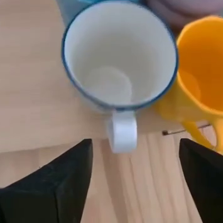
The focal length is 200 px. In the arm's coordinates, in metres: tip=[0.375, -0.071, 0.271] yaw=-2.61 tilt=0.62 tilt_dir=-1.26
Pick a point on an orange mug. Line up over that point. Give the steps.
Orange mug: pixel (221, 66)
Spot straight below the gripper: (124, 150)
Gap right in the picture ≈ 0.110 m
Gap up in the picture ≈ 0.088 m
Picture right, in the arm's axes = (cos(yaw), sin(yaw)) = (cos(-2.61), sin(-2.61)) = (-0.862, -0.507)
Picture up, in the arm's axes = (-sin(yaw), cos(yaw)) = (0.507, -0.862)
Move = gap right × picture right + gap up × picture up = 0.110 × (-0.862, -0.507) + 0.088 × (0.507, -0.862) = (-0.050, -0.132) m
New position = tip + move = (0.375, -0.071) + (-0.050, -0.132) = (0.325, -0.203) m
Distance to move = √((-0.050)² + (-0.132)²) = 0.141 m
Already lined up (within 0.02 m)? 0.141 ≥ 0.02, so no
